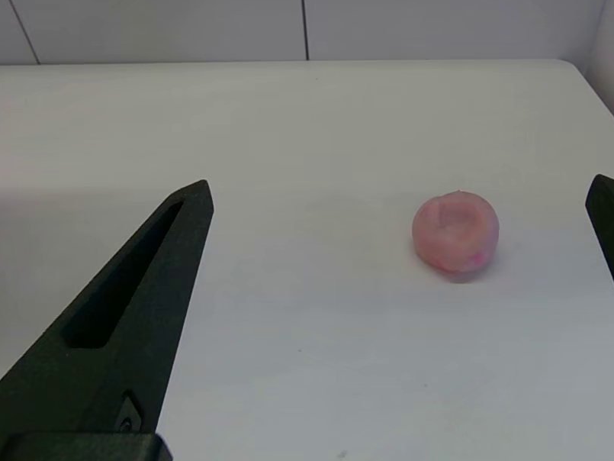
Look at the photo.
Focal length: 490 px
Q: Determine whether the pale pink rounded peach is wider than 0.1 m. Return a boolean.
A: false
